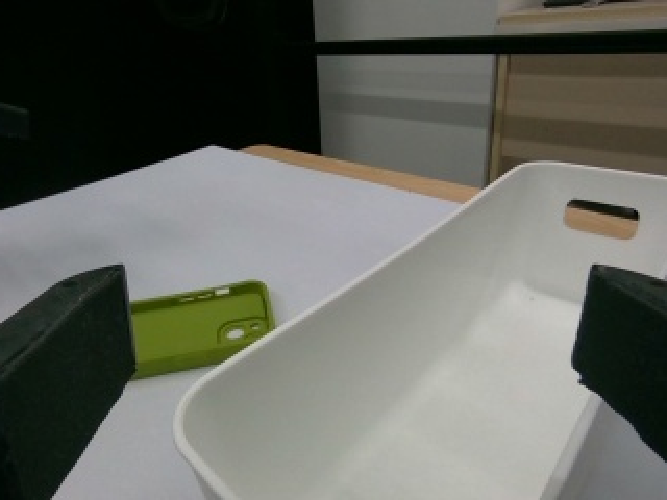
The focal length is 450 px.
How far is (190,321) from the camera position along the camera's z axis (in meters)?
0.325

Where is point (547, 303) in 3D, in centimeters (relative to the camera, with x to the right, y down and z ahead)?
(14.6, 3.7, 31.8)

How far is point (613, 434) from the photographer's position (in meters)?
0.222

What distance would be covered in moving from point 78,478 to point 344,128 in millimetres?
1746

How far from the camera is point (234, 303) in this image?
34.0 centimetres

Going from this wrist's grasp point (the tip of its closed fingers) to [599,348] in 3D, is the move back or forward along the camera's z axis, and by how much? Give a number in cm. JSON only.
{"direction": "back", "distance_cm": 3.2}

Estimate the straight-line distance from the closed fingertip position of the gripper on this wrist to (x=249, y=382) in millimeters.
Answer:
68

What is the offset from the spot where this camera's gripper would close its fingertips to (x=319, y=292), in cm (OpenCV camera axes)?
(-1.4, 2.7, 23.9)

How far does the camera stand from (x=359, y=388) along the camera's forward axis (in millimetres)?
212

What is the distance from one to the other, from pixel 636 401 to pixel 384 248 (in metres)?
0.335

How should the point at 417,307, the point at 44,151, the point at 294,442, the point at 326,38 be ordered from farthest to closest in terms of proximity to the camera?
the point at 326,38, the point at 44,151, the point at 417,307, the point at 294,442

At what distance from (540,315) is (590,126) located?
1254mm

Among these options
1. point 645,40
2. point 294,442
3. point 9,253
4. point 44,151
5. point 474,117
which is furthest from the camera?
point 474,117

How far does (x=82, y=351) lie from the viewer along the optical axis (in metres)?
0.071

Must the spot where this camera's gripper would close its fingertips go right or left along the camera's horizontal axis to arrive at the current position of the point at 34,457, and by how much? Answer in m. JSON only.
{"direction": "left", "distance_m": 0.044}

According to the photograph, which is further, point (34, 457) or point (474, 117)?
point (474, 117)

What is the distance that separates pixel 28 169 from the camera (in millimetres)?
1008

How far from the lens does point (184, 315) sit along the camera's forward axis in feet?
1.089

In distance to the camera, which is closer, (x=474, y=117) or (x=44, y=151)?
(x=44, y=151)

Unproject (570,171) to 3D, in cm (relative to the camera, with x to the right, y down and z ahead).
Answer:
(14.6, -4.8, 28.7)

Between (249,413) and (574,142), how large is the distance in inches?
58.27

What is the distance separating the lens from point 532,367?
0.266 meters

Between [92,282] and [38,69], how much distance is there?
3.795 ft

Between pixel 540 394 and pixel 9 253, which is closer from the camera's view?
pixel 540 394

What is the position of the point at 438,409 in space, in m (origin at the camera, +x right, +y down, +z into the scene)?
(0.055, 0.085, 0.243)

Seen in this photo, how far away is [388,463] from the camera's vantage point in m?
0.216

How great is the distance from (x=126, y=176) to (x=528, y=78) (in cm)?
121.5
